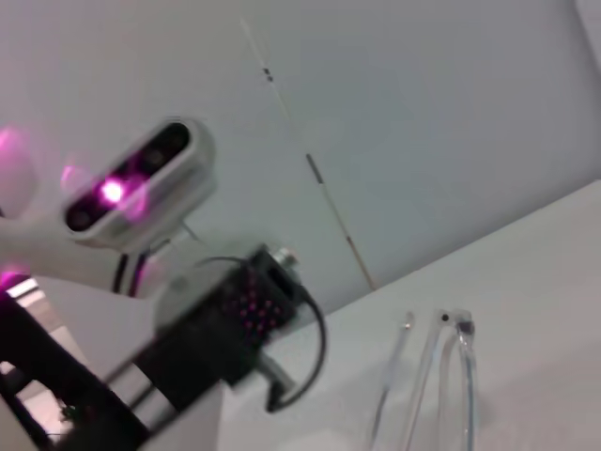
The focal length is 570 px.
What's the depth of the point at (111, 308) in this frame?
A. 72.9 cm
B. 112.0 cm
A
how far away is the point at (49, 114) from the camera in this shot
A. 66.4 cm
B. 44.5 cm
A
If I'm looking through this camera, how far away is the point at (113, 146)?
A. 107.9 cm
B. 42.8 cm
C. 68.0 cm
C
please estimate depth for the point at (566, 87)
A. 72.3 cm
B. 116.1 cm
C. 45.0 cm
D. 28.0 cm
A
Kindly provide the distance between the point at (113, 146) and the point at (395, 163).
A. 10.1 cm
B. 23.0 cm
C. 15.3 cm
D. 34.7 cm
D
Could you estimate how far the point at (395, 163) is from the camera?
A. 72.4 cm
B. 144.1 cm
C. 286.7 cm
A
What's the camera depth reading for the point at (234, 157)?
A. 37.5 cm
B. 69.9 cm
B
